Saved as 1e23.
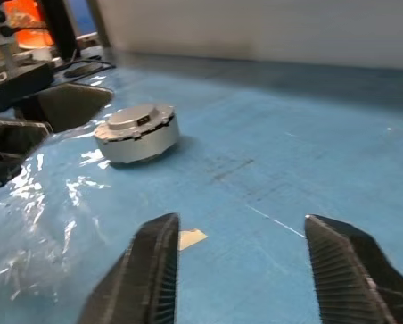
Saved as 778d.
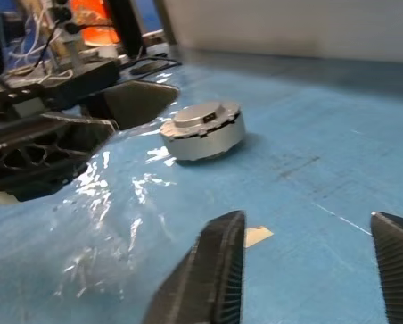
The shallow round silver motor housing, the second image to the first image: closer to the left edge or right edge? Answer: Left edge
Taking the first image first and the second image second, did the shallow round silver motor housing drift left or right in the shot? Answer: Right
